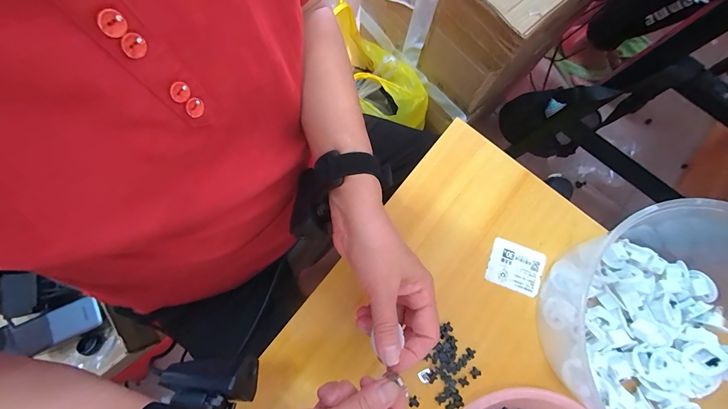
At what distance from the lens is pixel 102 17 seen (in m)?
0.154

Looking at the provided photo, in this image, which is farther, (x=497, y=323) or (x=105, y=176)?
(x=497, y=323)

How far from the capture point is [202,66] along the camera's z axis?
0.202m

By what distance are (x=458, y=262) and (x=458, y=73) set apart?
393 millimetres

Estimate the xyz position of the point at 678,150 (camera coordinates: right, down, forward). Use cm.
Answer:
(90.8, -15.5, 91.1)

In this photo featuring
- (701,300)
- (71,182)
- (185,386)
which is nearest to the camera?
(71,182)

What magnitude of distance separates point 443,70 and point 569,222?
1.284ft

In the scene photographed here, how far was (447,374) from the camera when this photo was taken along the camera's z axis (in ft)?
1.053

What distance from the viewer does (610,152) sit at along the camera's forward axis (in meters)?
0.592

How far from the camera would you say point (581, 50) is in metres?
0.872

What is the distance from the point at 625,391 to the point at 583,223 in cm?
17.0

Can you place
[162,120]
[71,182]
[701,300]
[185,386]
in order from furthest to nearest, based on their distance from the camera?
[701,300] > [185,386] > [162,120] > [71,182]

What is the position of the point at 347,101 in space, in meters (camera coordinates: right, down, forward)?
(-0.015, -0.093, 0.284)

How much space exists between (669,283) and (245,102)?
17.74 inches

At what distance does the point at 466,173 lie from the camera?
14.36 inches

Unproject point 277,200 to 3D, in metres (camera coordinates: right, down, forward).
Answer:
(-0.089, -0.004, 0.327)

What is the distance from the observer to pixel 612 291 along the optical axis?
1.067 ft

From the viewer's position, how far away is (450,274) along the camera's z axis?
1.134 feet

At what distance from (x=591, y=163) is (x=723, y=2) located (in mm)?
385

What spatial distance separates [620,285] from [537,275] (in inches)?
3.06

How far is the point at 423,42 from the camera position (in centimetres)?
59.6

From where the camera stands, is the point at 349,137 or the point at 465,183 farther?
the point at 465,183

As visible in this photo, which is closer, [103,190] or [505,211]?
[103,190]
